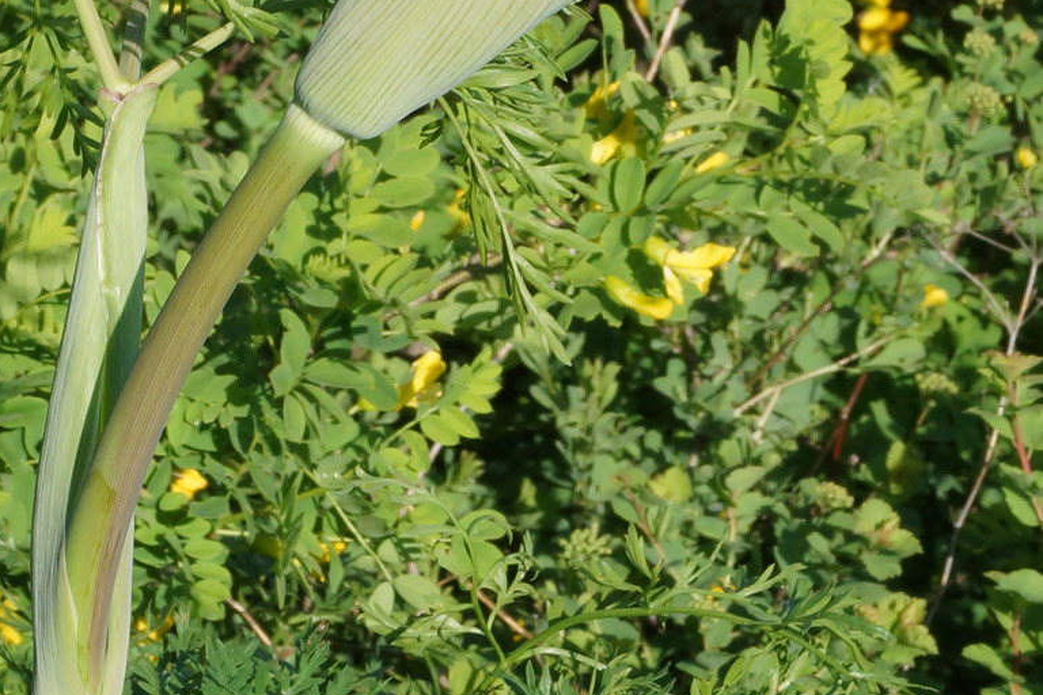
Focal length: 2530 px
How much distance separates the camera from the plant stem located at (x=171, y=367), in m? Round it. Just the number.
0.47
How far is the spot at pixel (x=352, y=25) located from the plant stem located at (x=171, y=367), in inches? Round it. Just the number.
3
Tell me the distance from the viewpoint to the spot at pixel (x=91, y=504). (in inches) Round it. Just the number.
19
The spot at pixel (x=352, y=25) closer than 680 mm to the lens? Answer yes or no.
yes
